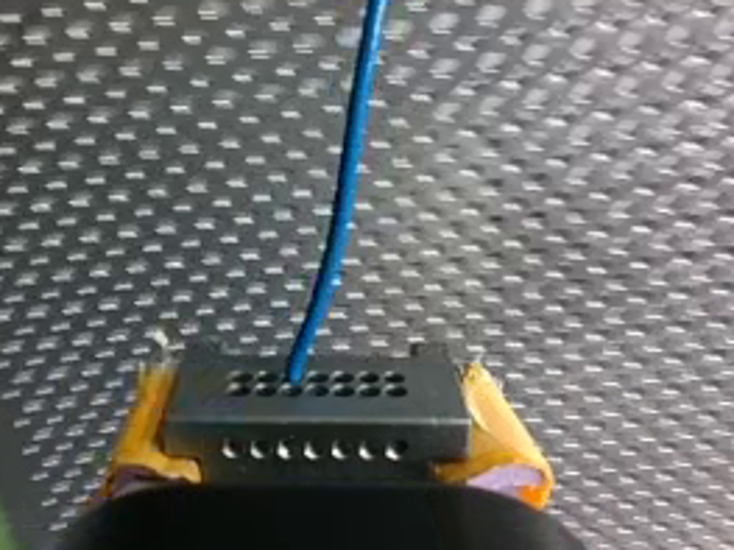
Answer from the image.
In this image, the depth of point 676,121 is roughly 39.6 centimetres.
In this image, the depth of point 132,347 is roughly 45.1 centimetres.
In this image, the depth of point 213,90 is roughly 38.4 centimetres.
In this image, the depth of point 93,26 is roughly 37.3 centimetres.
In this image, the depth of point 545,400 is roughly 47.0 centimetres.
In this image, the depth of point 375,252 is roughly 42.5 centimetres.
